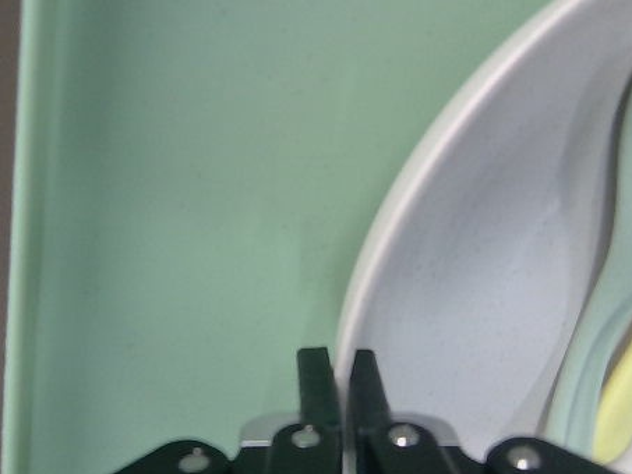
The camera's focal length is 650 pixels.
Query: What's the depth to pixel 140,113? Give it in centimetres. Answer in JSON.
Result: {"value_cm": 14.7}
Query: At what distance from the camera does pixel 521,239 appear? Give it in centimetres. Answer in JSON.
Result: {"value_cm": 20.0}
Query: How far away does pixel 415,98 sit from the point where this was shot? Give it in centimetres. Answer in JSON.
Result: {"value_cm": 17.5}
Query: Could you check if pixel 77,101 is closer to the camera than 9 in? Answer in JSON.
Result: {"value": true}
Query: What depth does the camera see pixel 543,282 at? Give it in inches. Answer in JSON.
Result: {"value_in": 8.3}
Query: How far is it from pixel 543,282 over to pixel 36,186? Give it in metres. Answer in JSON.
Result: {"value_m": 0.153}
